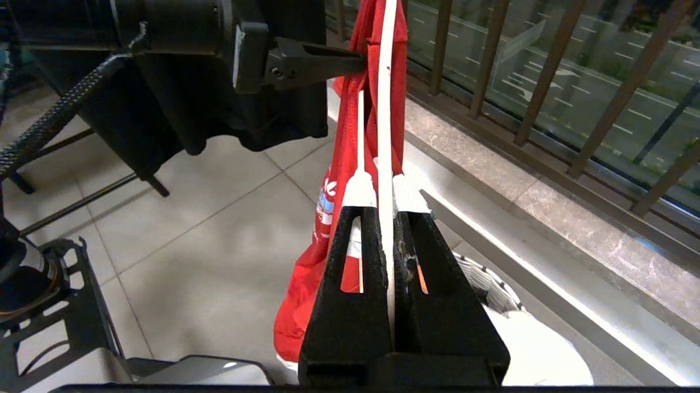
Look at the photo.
The estimated depth of the black stand @ (102, 192) from the camera is 43 in.
A string stretched from the laundry basket @ (484, 279) to the spot at pixel (497, 210) would measure 11 in.
In this image, the depth of the laundry basket @ (484, 279) is roughly 24 in.
The direct distance between the spot at pixel (82, 212) and the black stand @ (102, 192) works out to 7 in.
The spot at pixel (97, 254) is at a depth of 43 in.
